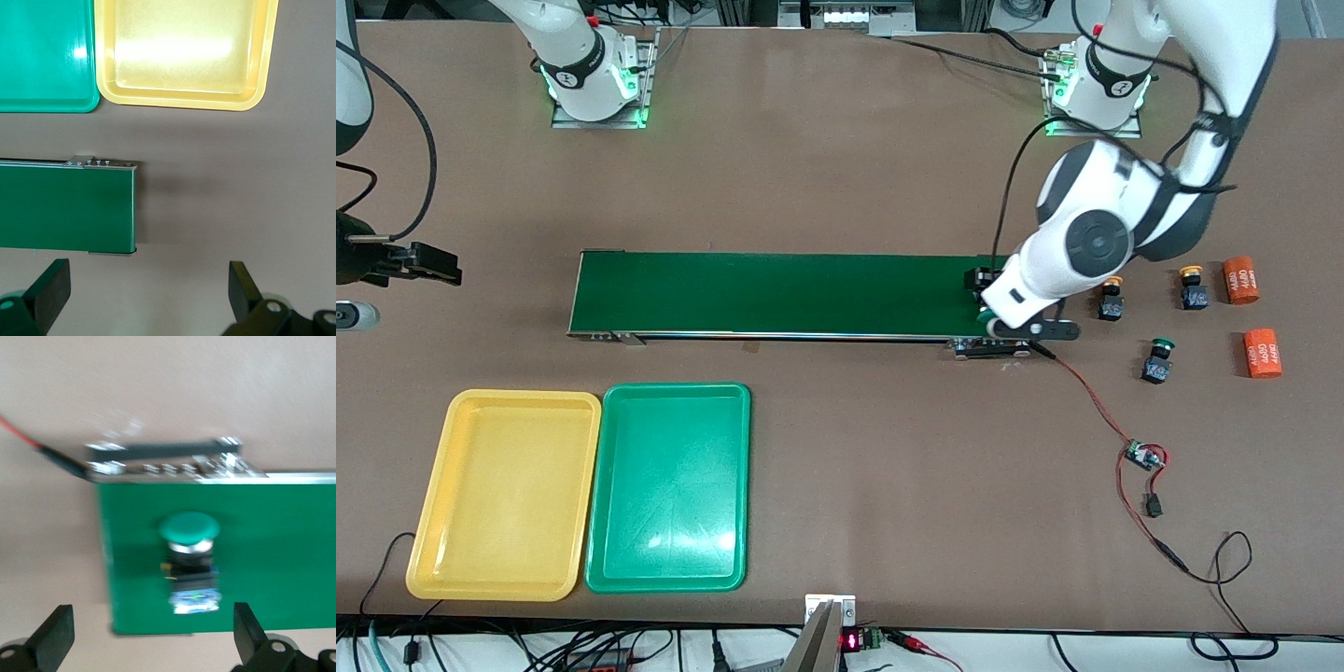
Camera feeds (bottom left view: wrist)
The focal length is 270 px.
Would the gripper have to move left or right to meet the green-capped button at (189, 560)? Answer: Right!
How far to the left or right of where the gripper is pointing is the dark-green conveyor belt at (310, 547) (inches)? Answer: 5.0 in to the right, roughly.
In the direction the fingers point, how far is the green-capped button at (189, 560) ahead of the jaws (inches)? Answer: That'd be 2.3 in.
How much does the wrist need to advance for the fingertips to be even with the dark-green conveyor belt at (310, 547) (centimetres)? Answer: Something like 6.6 cm.
